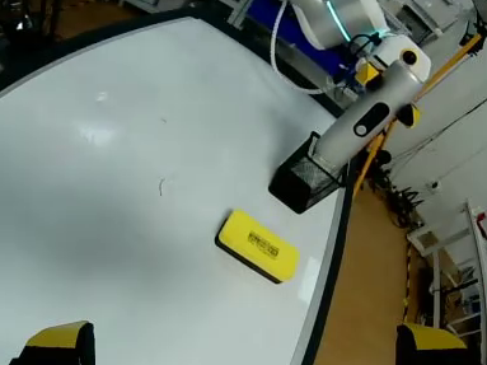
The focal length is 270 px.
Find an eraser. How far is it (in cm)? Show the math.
Pixel: (265, 244)
Opposite edges: (222, 222), (295, 273)
Apparent size = sqrt((295 - 222)^2 + (273 - 222)^2) = 89 px
Real size: about 11.6 cm
Depth = focal length * real size / apparent size = 270 * 11.6 / 89 = 35.2 cm
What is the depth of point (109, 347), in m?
0.216
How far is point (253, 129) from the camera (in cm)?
48.6
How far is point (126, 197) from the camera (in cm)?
30.0
